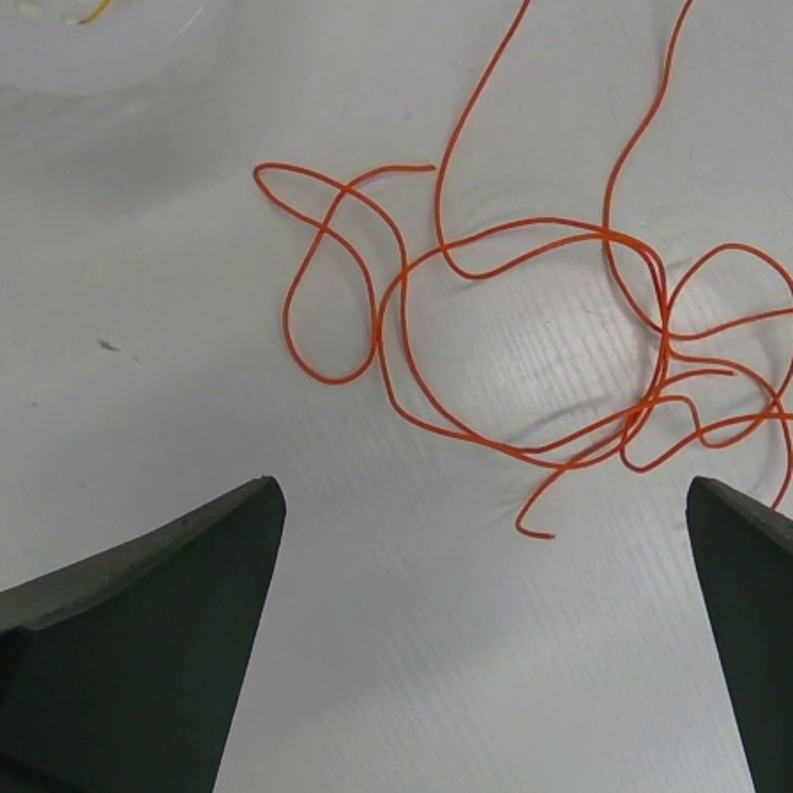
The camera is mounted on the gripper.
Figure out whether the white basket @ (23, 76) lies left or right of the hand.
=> Left.
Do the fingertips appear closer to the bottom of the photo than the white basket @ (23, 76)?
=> Yes.
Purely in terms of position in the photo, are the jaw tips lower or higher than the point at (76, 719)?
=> Higher.
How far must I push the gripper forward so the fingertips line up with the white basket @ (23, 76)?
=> 165 millimetres.
